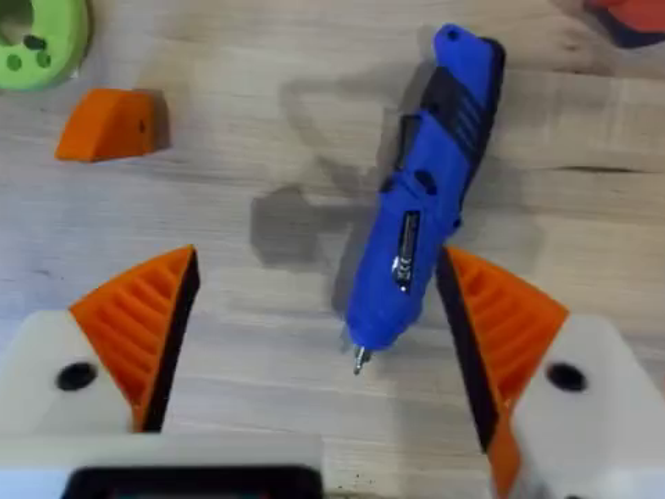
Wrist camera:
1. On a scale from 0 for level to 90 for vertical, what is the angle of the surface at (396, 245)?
19 deg
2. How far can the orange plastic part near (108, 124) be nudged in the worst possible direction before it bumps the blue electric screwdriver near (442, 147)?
14.5 centimetres
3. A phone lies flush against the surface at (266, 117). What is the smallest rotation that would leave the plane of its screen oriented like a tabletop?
0 deg
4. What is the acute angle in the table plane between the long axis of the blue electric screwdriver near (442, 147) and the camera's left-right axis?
74 deg
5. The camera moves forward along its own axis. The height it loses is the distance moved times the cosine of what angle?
14 deg
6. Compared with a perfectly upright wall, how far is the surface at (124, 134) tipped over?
2 deg
